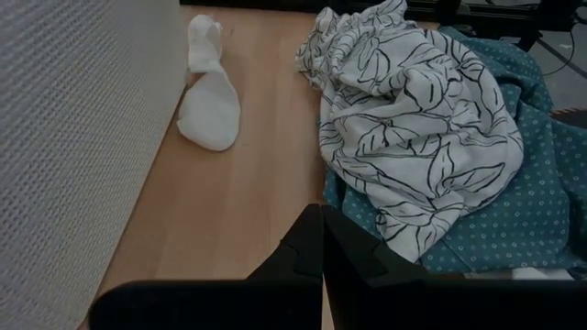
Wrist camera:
At what distance from the camera does the surface at (451,207) appear? [mm] Roughly is fine. Use a full sentence. From where the picture was taken, the surface at (451,207) is about 221 mm away.
Depth to the surface at (137,202), please. [mm] Roughly is fine. Use a full sentence. The surface at (137,202) sits 246 mm from the camera.
the surface at (524,247) further than 100 mm from cam
(Y/N) Y
Guess how far the surface at (80,45) is from the lens. [mm] Roughly is fine. Use a full sentence. The distance from the camera to the surface at (80,45) is 162 mm.
